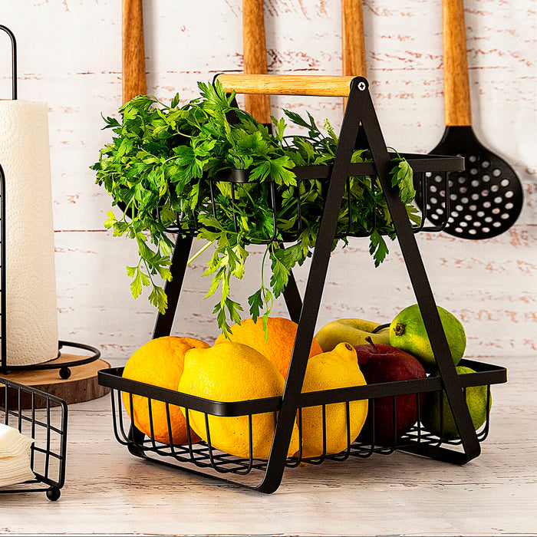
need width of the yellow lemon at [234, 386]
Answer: approximately 9.9 centimeters
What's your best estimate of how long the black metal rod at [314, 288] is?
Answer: approximately 33.8 centimeters
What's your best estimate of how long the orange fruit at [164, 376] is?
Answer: approximately 8.9 centimeters
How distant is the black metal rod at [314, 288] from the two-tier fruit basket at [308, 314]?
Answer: approximately 2.1 centimeters
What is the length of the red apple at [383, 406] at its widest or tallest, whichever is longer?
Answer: approximately 8.5 centimeters
